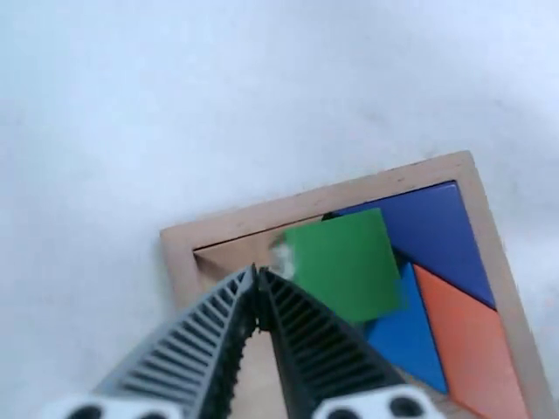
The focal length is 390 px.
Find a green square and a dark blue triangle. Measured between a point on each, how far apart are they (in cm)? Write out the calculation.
Green square: pixel (349, 263), depth ~ 13.4 cm
Dark blue triangle: pixel (432, 230), depth ~ 14.4 cm
Offset in the image plane ~ 3.3 cm
Depth offset = 14.4 - 13.4 = 1.0 cm
Total distance = sqrt(offset in the image plane**2 + depth offset**2) = sqrt(3.3**2 + 1.0**2) = 3.4 cm
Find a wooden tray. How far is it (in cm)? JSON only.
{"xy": [179, 253], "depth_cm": 14.2}
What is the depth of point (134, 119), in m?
0.156
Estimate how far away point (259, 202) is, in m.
0.153
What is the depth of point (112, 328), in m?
0.145
